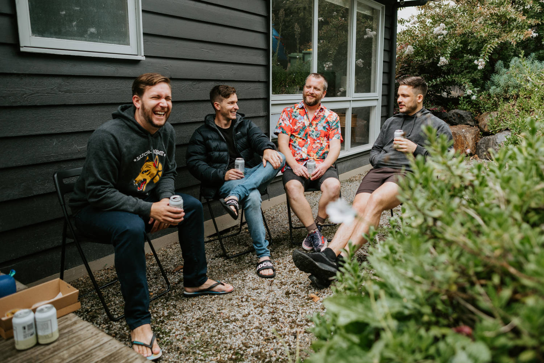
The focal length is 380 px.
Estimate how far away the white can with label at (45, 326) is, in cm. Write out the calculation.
Edge pixels: (45, 304), (49, 343)
Physical size ≈ 15.0 cm
Size in pixels = √((49 − 45)² + (343 − 304)²) = 39 px
Depth = focal length × physical size ÷ size in pixels = 380 × 15.0 ÷ 39 = 146.2 cm
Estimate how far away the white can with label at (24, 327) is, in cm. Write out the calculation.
Edge pixels: (22, 309), (26, 349)
Physical size ≈ 15.0 cm
Size in pixels = √((26 − 22)² + (349 − 309)²) = 40 px
Depth = focal length × physical size ÷ size in pixels = 380 × 15.0 ÷ 40 = 142.5 cm
